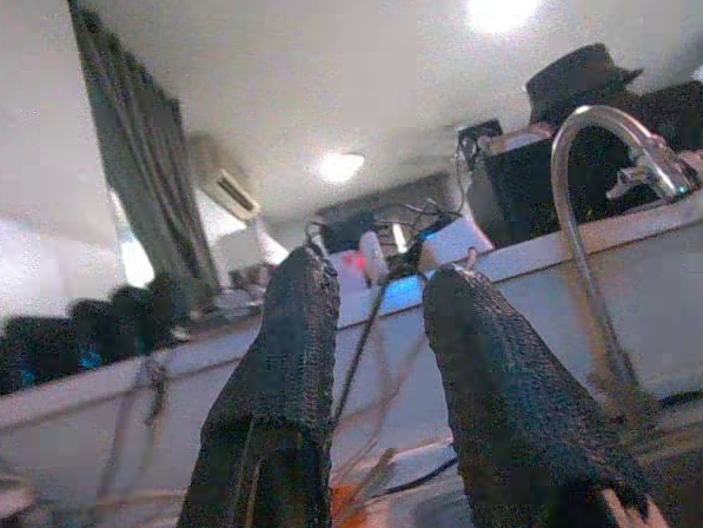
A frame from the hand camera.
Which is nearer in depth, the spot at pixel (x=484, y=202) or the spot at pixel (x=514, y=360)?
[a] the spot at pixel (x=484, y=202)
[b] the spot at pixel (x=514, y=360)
[b]
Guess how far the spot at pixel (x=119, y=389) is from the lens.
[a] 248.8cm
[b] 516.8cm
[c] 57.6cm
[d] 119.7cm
[c]
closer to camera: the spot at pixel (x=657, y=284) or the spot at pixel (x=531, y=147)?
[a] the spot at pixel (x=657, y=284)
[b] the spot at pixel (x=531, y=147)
[a]
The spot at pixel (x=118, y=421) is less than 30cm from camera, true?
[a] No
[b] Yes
[a]
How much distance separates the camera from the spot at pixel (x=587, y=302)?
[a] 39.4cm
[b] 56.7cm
[b]
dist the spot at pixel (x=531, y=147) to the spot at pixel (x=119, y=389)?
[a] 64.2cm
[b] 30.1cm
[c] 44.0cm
[a]
